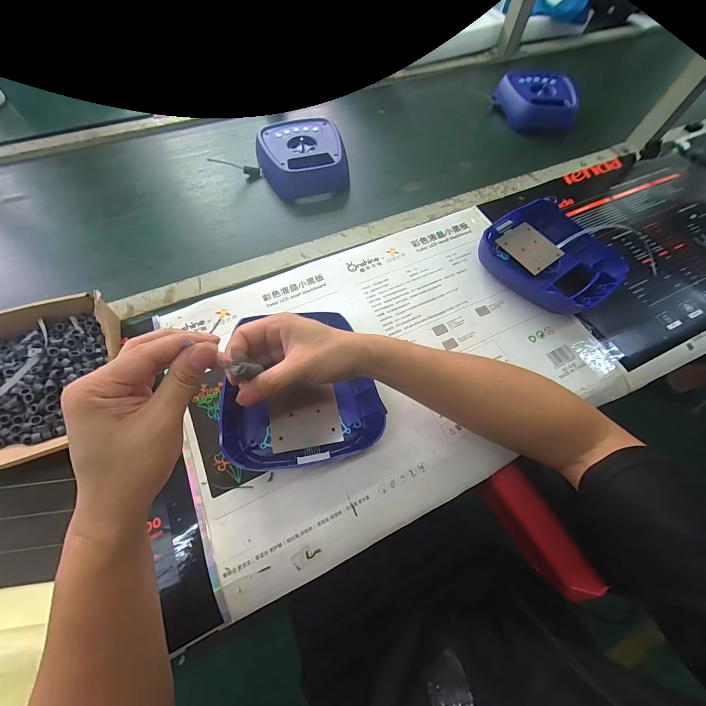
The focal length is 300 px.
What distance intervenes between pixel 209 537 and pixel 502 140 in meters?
0.902

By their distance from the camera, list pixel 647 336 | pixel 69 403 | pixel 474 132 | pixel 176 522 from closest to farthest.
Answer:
pixel 69 403 → pixel 176 522 → pixel 647 336 → pixel 474 132

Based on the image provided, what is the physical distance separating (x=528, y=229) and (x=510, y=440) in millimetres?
356

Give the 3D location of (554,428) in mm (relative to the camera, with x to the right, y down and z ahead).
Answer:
(184, 69, 272)

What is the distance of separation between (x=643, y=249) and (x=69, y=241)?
3.099 feet

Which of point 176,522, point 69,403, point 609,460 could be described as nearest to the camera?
point 69,403

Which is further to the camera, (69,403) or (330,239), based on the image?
(330,239)

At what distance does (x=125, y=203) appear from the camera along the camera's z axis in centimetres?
51.9

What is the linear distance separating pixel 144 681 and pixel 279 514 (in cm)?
13.9

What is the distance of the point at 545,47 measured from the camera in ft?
2.819

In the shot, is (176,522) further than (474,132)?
No

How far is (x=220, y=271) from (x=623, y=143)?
2.863 feet

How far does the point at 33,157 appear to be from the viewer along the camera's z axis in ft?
1.855

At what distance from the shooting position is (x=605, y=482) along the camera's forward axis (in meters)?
0.242

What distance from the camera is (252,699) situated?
830 millimetres

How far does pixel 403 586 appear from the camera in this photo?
0.418 metres

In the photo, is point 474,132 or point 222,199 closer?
point 222,199

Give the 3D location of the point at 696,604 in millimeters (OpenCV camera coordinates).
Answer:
(209, 153, 181)

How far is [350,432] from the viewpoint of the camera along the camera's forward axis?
340 millimetres

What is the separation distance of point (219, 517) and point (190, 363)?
0.648ft

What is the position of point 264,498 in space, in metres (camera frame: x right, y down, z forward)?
(-0.096, 0.157, 0.320)

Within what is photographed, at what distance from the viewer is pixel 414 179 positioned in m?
0.575

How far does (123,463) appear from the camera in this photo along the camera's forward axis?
180 millimetres
